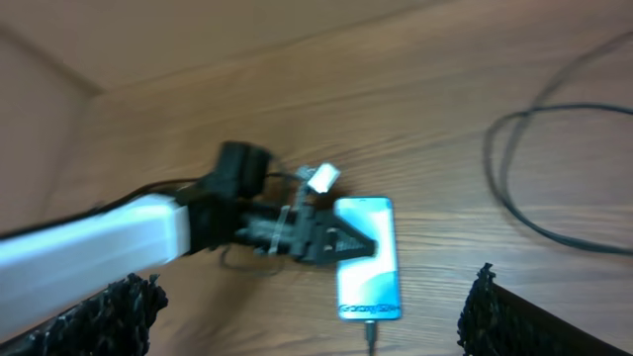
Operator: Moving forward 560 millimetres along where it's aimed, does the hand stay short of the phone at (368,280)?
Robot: nope
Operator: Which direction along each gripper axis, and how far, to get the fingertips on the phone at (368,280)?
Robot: 0.068 metres to the right; 0.217 metres down; 0.243 metres forward
